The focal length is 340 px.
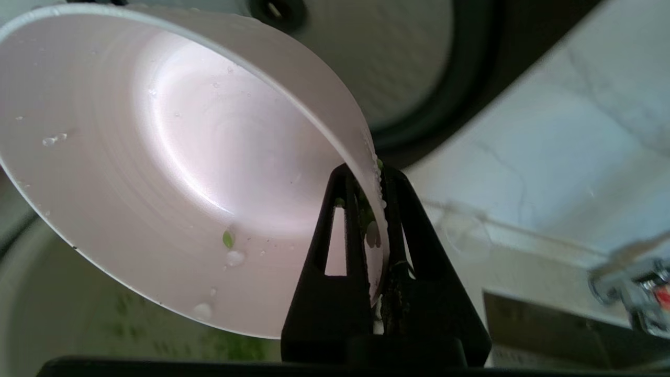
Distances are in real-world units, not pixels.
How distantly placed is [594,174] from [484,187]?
0.498ft

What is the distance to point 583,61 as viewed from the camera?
37.5cm

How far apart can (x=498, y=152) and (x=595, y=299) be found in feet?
1.238

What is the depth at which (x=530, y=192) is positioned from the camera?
532 millimetres

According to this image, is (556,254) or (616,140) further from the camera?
(556,254)

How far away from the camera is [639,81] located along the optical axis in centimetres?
38.6

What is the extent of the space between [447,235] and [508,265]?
5.12 inches

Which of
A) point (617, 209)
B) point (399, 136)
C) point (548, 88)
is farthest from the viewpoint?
point (617, 209)

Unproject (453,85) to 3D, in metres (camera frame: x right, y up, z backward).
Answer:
(0.069, 0.060, -0.200)

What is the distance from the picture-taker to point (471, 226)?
0.588m

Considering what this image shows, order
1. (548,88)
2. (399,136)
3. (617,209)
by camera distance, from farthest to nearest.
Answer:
(617,209)
(548,88)
(399,136)

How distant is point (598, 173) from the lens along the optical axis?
1.616 ft

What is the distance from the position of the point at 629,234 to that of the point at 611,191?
5.41 inches

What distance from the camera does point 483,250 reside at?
0.591m

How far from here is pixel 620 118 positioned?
0.424 meters

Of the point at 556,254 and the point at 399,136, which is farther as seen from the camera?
the point at 556,254

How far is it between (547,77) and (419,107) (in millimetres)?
262

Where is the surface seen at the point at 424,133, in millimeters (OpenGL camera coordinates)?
(60, 38, -234)

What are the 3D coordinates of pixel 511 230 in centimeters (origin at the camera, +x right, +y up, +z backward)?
(30.8, -7.4, -59.7)

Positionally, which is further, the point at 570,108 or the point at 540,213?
the point at 540,213

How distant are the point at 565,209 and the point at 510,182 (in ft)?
0.394

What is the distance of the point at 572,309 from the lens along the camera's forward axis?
0.596 meters

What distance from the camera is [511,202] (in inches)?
21.81
